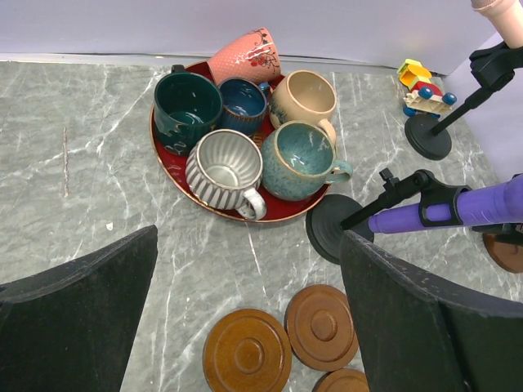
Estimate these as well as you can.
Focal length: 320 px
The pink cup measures 2.6 in across.
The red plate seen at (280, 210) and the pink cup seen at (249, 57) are 9.3 in apart.
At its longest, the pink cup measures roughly 4.2 in.
